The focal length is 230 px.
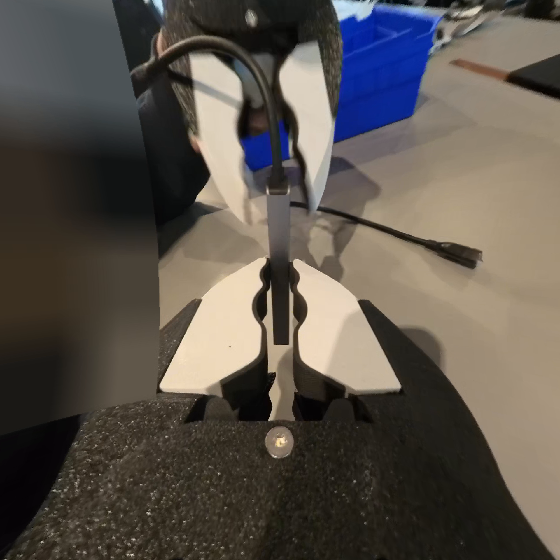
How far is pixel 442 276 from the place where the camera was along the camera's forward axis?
20.2 centimetres

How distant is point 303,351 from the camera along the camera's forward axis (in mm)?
73

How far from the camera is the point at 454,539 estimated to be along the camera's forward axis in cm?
3.7

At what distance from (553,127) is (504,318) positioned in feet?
0.872

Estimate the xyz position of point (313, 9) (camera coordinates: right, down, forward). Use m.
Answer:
(0.019, -0.149, 0.130)

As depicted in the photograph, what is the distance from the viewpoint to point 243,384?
0.068 m

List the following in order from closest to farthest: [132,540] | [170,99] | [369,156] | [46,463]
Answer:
[132,540] → [46,463] → [170,99] → [369,156]

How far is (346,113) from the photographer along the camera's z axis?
1.121 feet

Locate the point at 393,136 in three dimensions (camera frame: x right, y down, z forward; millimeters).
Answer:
(166, -210, 343)

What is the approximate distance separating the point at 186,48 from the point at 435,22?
33.5cm

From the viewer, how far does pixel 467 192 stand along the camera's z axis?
246mm

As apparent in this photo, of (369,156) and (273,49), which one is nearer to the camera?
(273,49)

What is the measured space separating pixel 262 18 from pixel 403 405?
0.187 metres

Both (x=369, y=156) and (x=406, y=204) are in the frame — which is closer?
(x=406, y=204)

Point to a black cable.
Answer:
(269,100)

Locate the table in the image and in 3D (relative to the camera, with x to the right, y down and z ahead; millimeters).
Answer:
[454,181], at (193, -109, 260)

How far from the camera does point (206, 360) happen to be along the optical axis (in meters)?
0.070

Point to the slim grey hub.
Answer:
(279, 242)

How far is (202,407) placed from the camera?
0.199 ft

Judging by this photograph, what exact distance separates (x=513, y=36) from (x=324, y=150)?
1.947 feet

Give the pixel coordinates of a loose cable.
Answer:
(448, 247)
